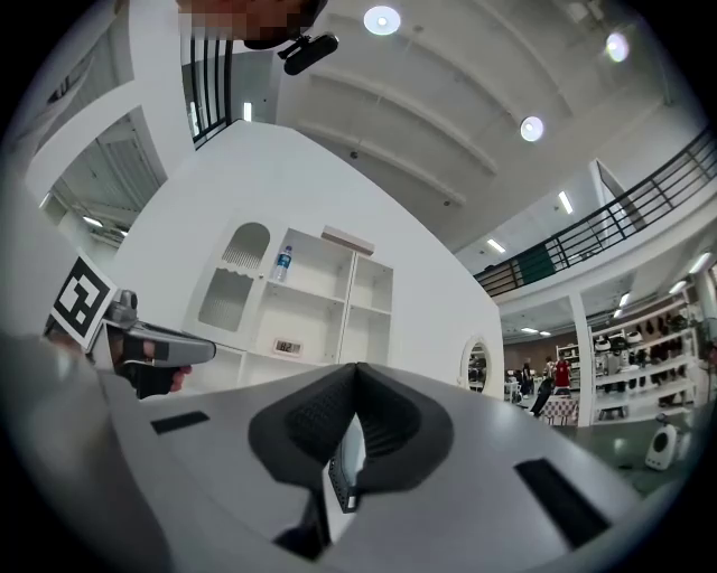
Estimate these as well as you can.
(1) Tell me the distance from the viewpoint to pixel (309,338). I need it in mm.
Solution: ~933 mm.
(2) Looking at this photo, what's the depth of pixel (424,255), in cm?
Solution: ~159.4 cm.
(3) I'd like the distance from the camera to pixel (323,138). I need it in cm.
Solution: ~362.4 cm.
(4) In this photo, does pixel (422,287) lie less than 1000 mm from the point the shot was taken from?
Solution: No.
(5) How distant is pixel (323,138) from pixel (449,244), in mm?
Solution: ~5059 mm.
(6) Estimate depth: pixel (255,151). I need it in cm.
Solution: ~121.1 cm.
